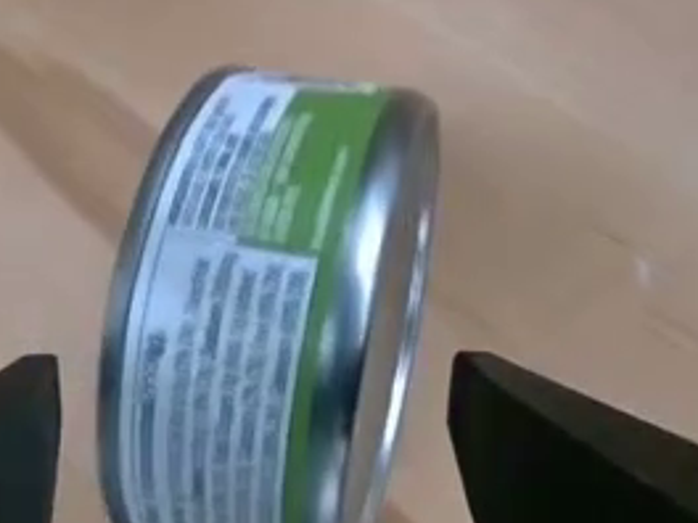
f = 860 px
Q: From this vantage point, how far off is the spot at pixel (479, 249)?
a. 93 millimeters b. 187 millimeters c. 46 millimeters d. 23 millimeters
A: b
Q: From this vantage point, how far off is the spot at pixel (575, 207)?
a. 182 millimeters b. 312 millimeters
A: a
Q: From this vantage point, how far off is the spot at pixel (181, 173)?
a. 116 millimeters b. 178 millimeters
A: a
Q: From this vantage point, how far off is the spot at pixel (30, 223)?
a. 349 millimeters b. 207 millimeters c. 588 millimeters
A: b
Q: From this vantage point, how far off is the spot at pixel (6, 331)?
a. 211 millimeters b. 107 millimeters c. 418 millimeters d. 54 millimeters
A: a
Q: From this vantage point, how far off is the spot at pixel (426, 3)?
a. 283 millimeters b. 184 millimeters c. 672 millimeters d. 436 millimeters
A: b
